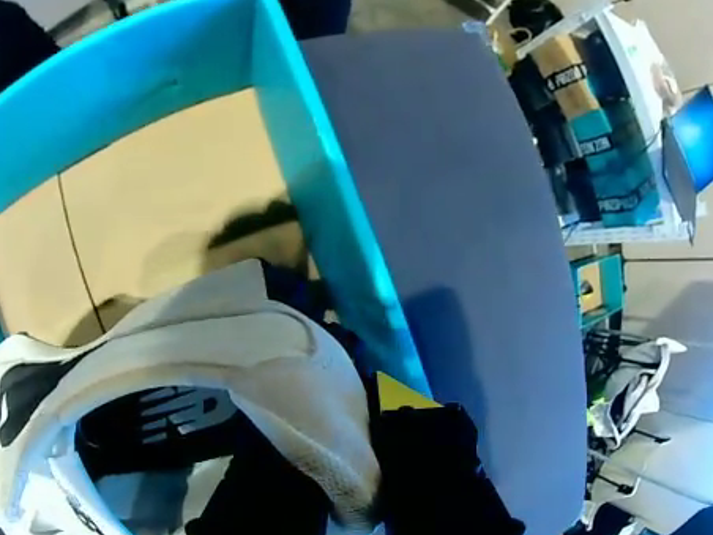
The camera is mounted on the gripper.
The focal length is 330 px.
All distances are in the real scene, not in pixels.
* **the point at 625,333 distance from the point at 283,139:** 181.9 cm
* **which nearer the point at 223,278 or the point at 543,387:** the point at 223,278
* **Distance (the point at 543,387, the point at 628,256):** 163.2 cm
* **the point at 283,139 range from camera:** 22.9 cm
